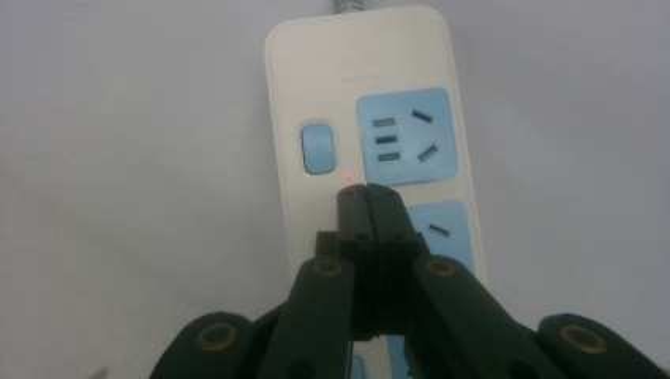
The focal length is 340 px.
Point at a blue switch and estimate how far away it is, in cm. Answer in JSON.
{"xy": [316, 133], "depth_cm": 12.6}
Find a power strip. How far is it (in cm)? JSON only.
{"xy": [365, 98], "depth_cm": 12.7}
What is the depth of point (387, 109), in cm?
12.7
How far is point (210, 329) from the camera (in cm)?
5.8
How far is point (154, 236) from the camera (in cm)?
15.3
